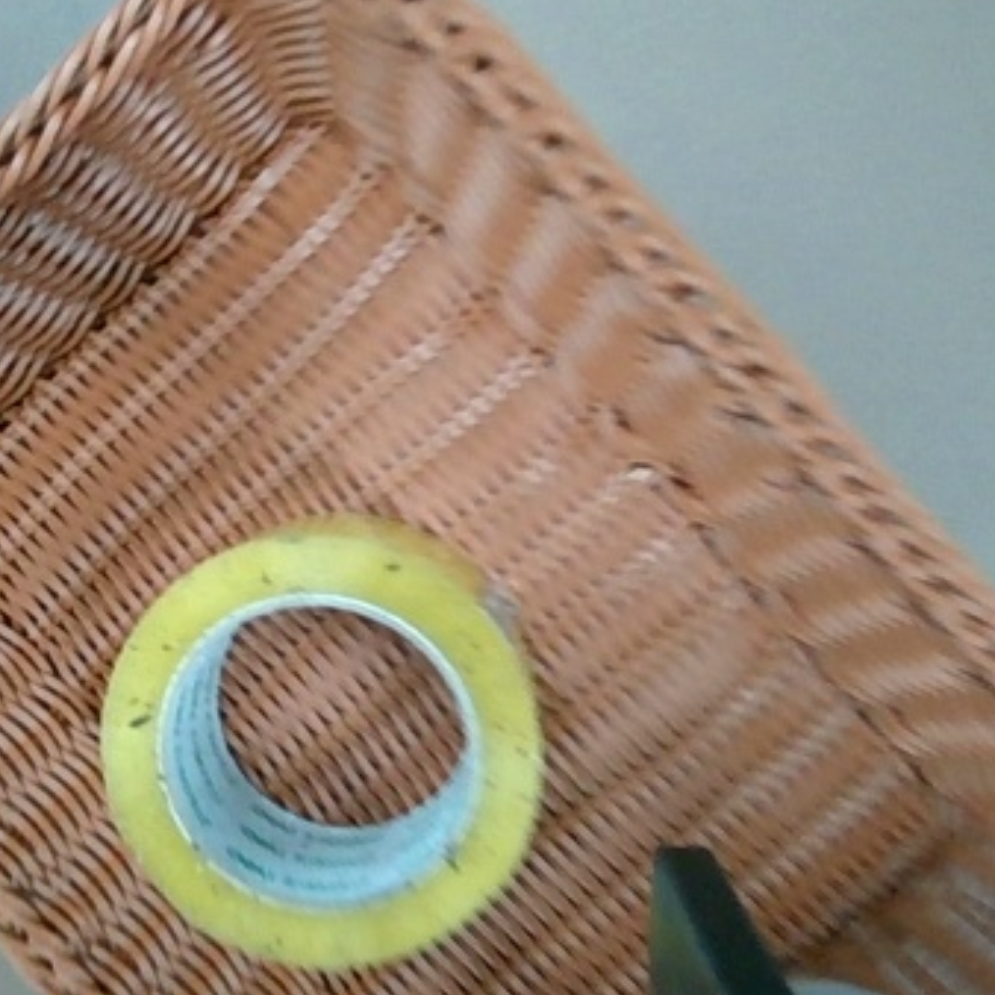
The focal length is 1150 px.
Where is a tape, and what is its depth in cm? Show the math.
Position in the image: (325, 937)
Endpoints: (264, 533), (378, 962)
Size in the image = √((378 − 264)² + (962 − 533)²) = 444 px
Physical size ≈ 11.4 cm
Depth = focal length × physical size ÷ size in the image = 1150 × 11.4 ÷ 444 = 29.5 cm
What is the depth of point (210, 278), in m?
0.331
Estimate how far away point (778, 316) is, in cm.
32.4
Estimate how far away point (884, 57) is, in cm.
31.6
